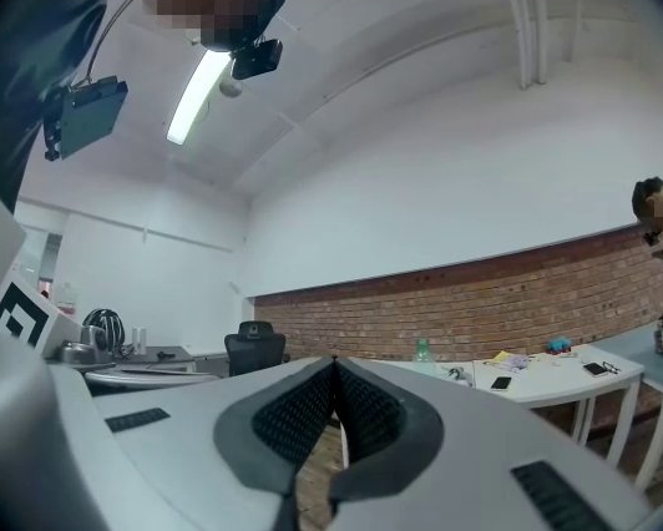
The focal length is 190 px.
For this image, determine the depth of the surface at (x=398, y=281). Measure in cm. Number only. 146.7
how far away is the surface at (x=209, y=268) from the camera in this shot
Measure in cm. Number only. 245.8
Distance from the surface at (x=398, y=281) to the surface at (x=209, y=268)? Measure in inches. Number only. 98.3
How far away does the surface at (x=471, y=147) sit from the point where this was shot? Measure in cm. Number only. 108.2
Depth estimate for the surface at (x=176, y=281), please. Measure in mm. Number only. 2066
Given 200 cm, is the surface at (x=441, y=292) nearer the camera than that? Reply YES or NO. YES.
